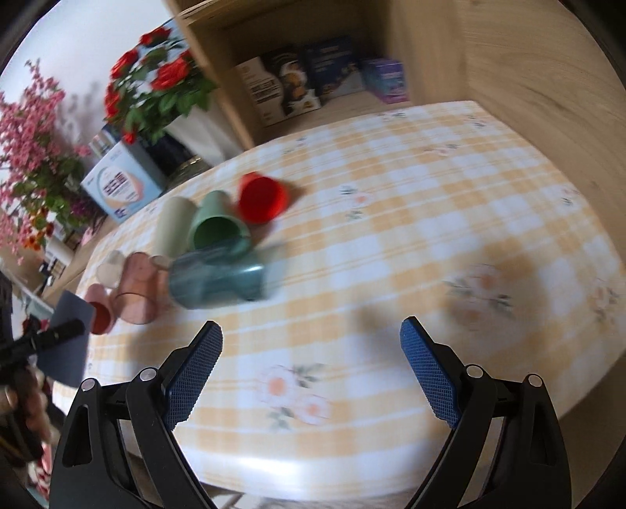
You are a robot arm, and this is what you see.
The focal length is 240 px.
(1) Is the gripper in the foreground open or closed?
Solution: Open
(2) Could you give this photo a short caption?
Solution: Robot gripper facing colourful cups on a table
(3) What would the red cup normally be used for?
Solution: Holding drinks
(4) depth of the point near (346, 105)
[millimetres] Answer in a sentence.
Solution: Looking through the camera, the point near (346, 105) is about 583 millimeters away.
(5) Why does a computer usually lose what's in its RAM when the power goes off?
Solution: Ordinary RAM needs constant power to hold its data.
